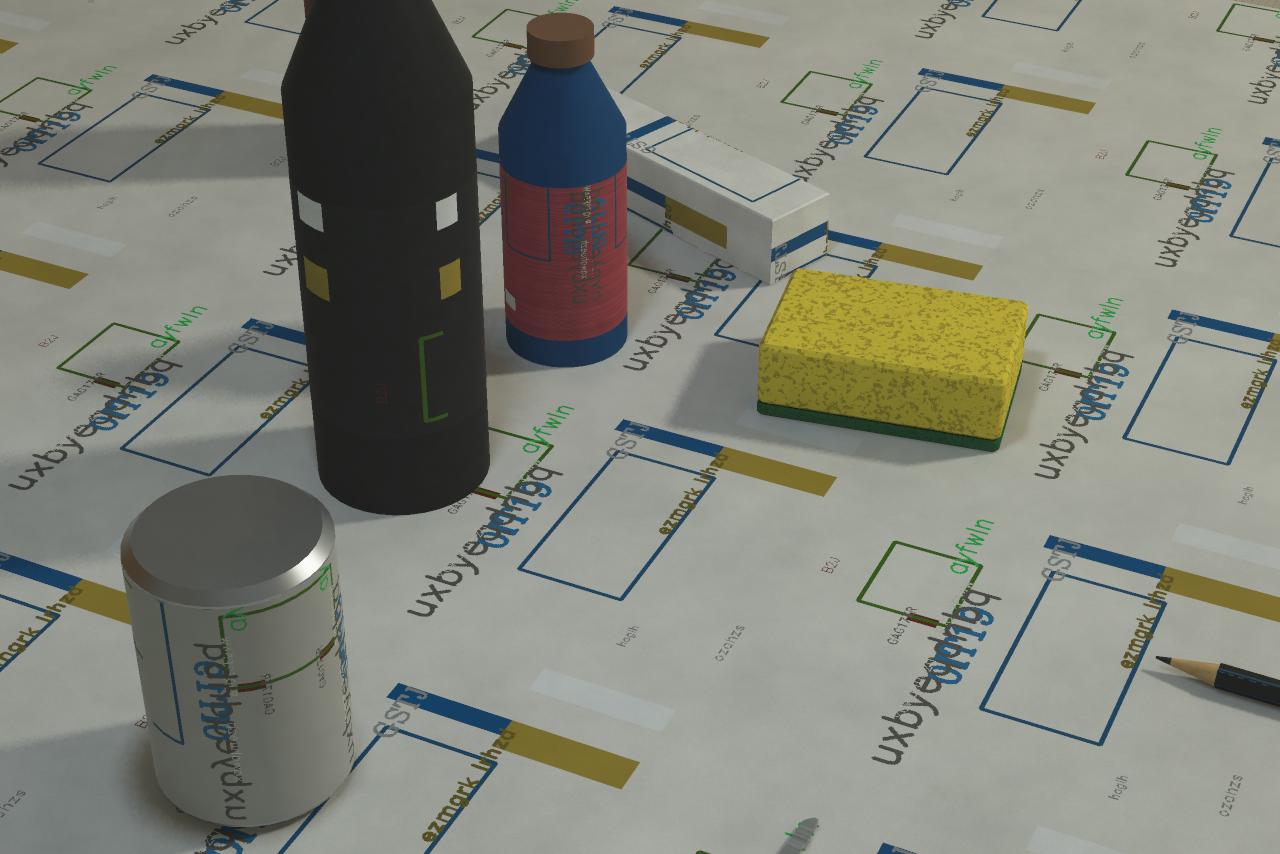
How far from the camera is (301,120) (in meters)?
0.888

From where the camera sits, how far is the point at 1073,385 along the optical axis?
106.6 cm

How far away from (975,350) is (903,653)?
0.173 metres

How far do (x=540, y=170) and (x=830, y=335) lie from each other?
0.150 metres

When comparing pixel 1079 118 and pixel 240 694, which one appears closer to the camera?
pixel 240 694

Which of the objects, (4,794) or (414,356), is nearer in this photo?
(4,794)

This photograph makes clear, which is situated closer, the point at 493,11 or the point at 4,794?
the point at 4,794

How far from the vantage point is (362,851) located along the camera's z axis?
819mm

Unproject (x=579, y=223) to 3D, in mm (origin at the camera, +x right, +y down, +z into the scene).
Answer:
(-27, -92, 1035)

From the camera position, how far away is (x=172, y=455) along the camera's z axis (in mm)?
1020

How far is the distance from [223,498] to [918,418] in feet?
1.138

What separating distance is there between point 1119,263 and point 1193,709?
338mm

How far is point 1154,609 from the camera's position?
93.1cm

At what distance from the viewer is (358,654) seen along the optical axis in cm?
90.8

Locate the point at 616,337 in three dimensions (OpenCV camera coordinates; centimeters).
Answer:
(-1.1, -4.2, 108.4)

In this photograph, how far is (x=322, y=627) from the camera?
31.33 inches

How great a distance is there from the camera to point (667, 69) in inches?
52.78

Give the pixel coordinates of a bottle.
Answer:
(563,202)

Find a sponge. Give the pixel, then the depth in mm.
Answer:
(892,359), 1015 mm
